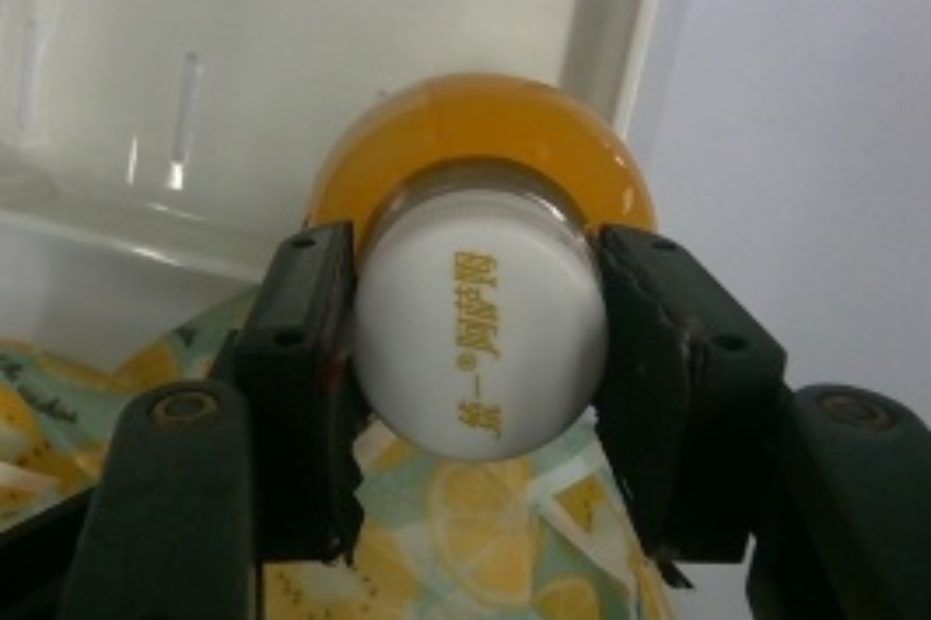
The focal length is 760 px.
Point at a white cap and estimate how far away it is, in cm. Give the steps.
Pixel: (481, 317)
Endpoints: (479, 190), (479, 457)
Apparent size = 457 - 190 = 267 px
Actual size: about 3.3 cm
Distance from the camera = focal length * actual size / apparent size = 760 * 3.3 / 267 = 9.4 cm
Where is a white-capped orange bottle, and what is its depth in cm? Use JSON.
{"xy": [481, 173], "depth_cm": 10.8}
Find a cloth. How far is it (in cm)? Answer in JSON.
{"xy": [495, 586], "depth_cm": 19.8}
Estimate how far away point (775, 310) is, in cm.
25.3
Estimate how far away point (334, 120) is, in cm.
24.7
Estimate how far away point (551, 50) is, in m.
0.24
